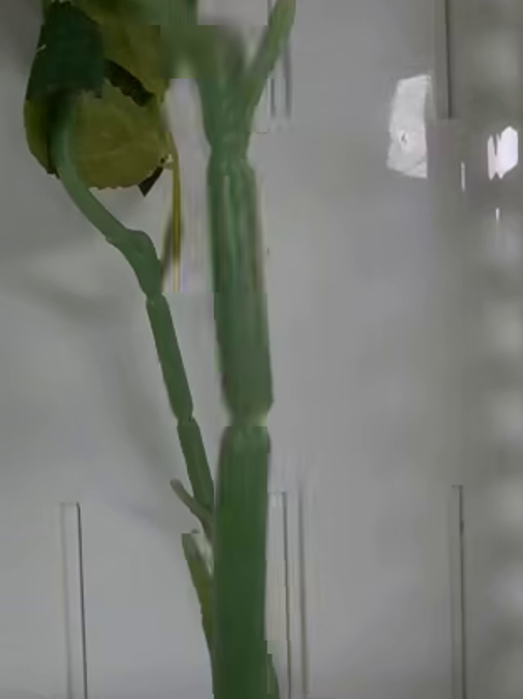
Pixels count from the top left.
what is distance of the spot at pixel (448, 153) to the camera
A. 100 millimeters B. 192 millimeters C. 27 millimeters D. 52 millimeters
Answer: B. 192 millimeters
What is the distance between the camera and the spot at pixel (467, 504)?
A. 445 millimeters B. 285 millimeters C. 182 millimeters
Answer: C. 182 millimeters
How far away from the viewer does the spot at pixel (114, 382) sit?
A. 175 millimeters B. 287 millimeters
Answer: A. 175 millimeters
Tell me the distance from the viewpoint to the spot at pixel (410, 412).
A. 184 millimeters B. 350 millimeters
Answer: A. 184 millimeters
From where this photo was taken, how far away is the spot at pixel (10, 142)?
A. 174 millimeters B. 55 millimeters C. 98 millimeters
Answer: A. 174 millimeters
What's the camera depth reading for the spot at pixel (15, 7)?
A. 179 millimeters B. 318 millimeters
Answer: A. 179 millimeters
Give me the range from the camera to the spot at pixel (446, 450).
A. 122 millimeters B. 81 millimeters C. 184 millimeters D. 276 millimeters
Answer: C. 184 millimeters
